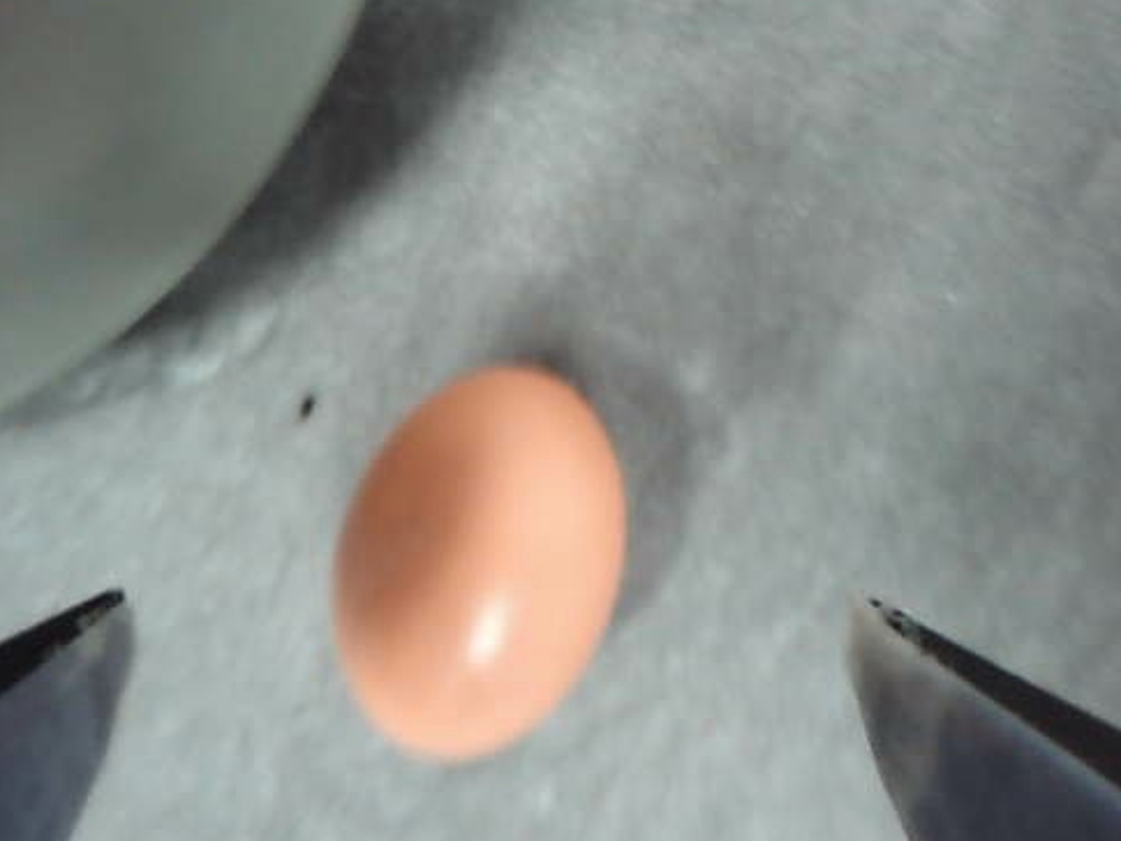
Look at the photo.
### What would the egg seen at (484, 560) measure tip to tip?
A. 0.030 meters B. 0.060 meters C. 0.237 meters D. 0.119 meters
B

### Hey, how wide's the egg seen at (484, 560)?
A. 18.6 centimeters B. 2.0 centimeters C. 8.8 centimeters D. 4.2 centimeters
D

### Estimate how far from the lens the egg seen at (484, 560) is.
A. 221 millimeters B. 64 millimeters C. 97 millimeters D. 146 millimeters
D

